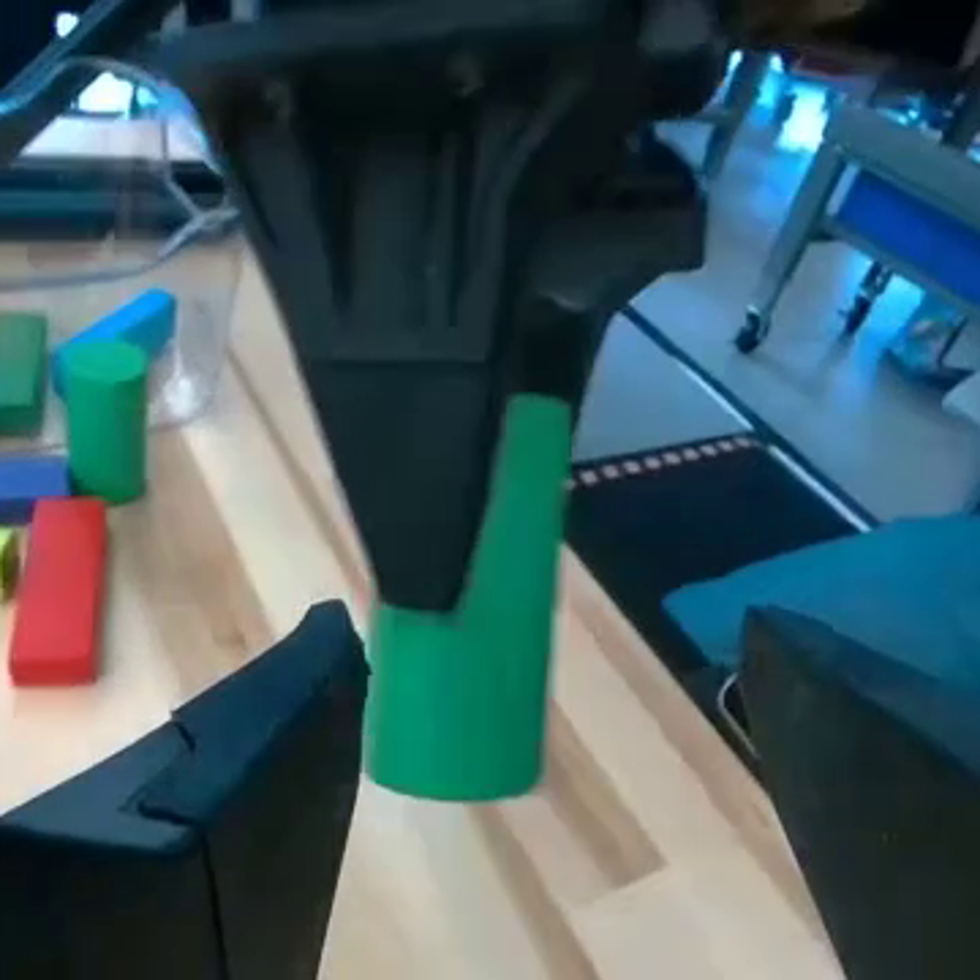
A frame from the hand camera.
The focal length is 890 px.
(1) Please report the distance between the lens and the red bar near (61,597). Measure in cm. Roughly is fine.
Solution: 29 cm
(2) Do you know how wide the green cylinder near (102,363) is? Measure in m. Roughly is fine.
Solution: 0.03 m
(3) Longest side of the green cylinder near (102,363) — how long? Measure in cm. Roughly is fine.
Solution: 6 cm
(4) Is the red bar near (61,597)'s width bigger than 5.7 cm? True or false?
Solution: false
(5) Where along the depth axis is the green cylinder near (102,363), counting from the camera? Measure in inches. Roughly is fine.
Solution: 13 in
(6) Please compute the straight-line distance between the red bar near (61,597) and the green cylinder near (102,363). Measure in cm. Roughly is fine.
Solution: 9 cm
